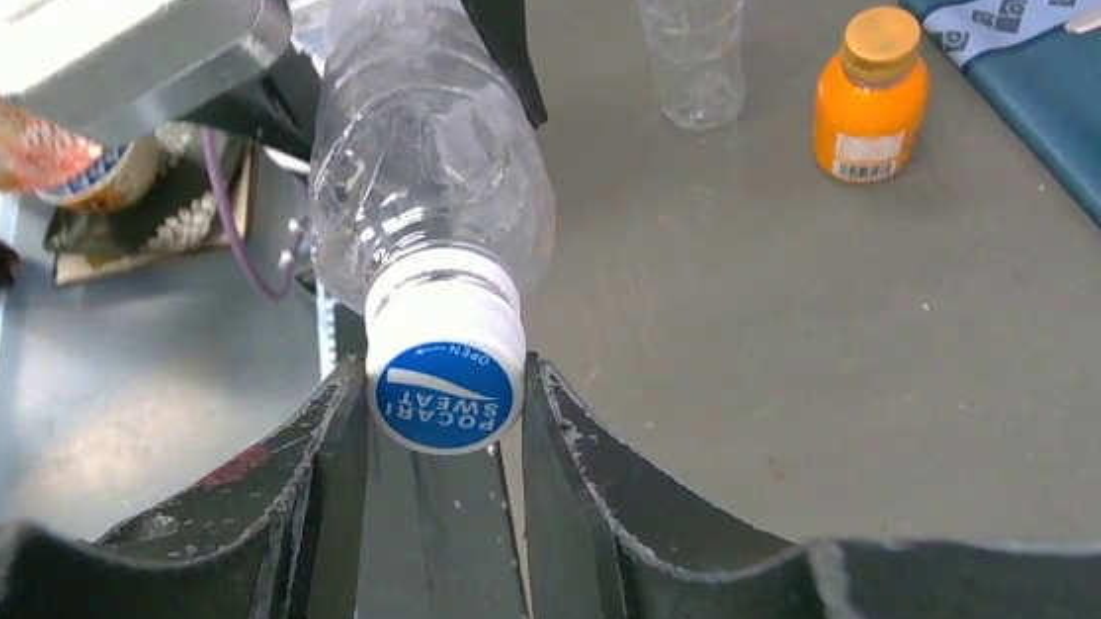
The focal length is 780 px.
If someone named the wrong side of the small orange bottle near column 874, row 86 for the white cap near column 443, row 303 from the camera's view, which side would the error say: left or right?
A. right
B. left
A
To make the white cap near column 443, row 303's bounding box enclose the small orange bottle near column 874, row 86 as well, do you extend it on the left or right side?
A. left
B. right
B
Would the small orange bottle near column 874, row 86 lead if the small orange bottle near column 874, row 86 and the white cap near column 443, row 303 got reeled in toward the camera together?
A. no
B. yes
A
With fake shallow focus locked on the nearest part of the scene, which of the white cap near column 443, row 303 or the small orange bottle near column 874, row 86 would look softer?
A. the white cap
B. the small orange bottle
B
If someone viewed this photo upside down, would the small orange bottle near column 874, row 86 look higher than the white cap near column 443, row 303 to them?
A. no
B. yes
A
When grasped by the same hand, would the white cap near column 443, row 303 stick out further from the fingers than the small orange bottle near column 874, row 86?
A. yes
B. no
B
